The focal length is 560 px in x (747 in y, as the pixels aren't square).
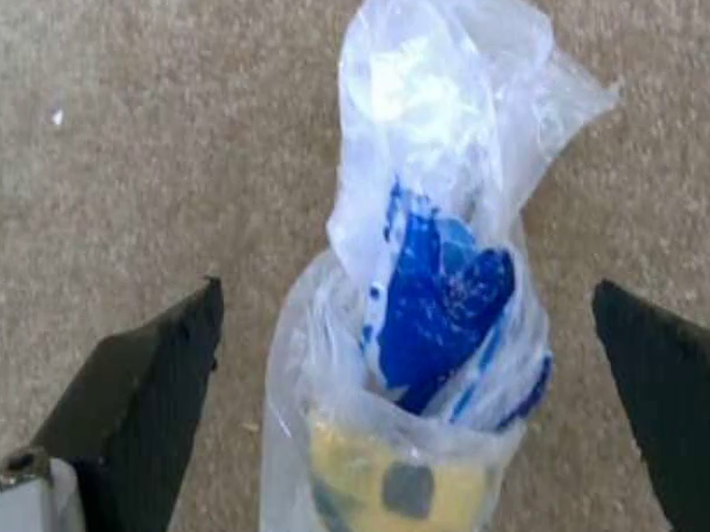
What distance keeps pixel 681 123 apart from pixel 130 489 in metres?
0.214

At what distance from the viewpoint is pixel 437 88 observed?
0.514 ft

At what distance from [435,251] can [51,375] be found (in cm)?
16.7

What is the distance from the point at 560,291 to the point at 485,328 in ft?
0.224

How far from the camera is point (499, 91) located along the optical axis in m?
0.163

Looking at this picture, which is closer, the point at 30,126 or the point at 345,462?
the point at 345,462

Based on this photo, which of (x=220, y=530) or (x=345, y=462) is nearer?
(x=345, y=462)

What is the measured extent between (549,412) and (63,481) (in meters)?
0.159

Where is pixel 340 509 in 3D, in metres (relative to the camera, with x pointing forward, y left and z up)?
(0.139, 0.004, -0.046)

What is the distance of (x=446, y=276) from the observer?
149mm

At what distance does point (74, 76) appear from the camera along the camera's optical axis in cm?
26.5

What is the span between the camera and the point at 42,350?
0.751 ft

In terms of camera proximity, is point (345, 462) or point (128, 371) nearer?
point (128, 371)

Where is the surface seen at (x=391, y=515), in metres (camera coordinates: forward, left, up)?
(0.138, -0.009, -0.047)

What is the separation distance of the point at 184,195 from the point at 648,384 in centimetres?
18.8

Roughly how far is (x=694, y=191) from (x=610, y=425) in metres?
0.074

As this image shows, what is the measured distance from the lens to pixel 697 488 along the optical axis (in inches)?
3.81

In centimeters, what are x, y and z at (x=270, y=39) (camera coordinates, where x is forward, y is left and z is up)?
(25.5, 3.8, 7.5)

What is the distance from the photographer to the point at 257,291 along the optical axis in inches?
8.77

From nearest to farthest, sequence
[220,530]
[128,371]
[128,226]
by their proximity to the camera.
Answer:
[128,371] < [220,530] < [128,226]

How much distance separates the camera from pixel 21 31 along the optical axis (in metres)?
0.277

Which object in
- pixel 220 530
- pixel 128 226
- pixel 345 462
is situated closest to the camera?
pixel 345 462

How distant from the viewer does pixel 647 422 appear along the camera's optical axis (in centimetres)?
11.2
